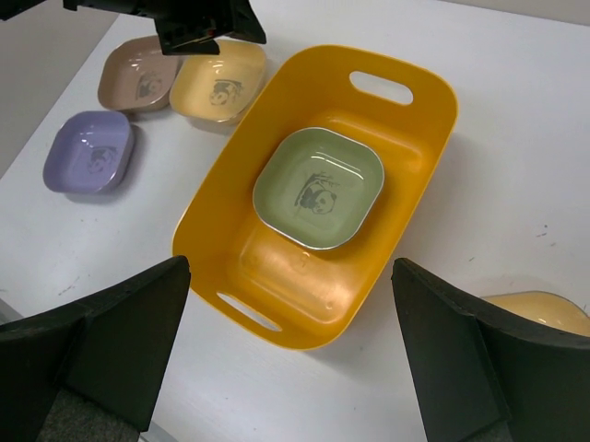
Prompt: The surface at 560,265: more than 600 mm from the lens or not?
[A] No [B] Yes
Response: A

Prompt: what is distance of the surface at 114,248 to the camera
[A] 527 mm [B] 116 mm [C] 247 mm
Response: A

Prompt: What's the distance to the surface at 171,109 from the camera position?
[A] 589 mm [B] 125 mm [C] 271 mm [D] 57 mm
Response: A

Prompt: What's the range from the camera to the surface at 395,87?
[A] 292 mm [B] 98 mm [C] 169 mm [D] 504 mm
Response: D

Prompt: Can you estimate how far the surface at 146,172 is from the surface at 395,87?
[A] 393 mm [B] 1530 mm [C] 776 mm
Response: A

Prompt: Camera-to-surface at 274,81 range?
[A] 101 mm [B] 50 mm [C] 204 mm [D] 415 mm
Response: D

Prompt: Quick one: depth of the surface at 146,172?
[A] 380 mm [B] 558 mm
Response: B

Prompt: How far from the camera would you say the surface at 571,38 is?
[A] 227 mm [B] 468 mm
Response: B

